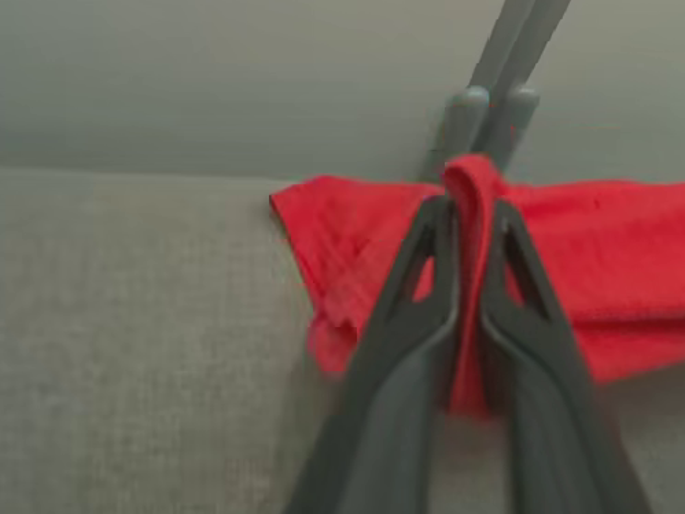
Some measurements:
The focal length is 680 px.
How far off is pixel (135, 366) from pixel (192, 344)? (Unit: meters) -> roughly 0.019 meters
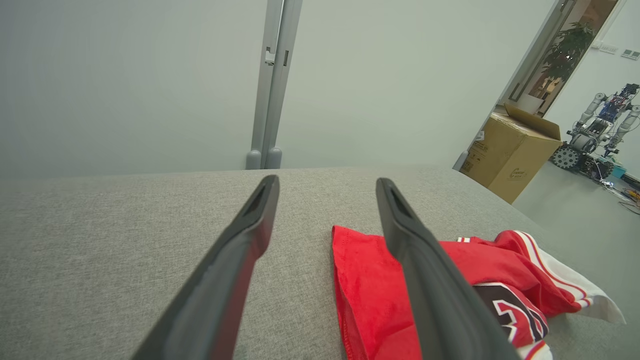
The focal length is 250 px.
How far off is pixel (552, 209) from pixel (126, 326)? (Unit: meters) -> roughly 2.554 meters
